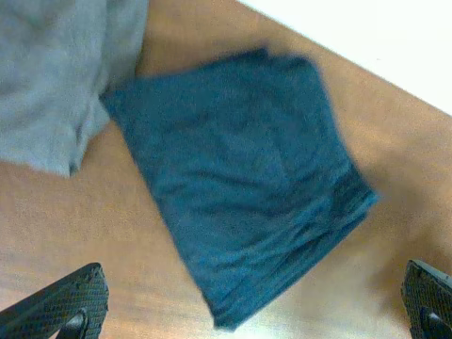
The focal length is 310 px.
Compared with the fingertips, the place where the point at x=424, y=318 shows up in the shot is lower.
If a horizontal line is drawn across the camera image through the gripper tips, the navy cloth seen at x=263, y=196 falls above it.
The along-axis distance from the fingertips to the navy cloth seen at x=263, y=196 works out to 12in.
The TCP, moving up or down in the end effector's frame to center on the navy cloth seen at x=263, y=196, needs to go 6in down.
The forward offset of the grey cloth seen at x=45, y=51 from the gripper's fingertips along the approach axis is 11in.
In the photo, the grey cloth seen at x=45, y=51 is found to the left of the gripper.
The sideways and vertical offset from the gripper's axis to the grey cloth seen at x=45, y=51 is 9in left and 2in up.
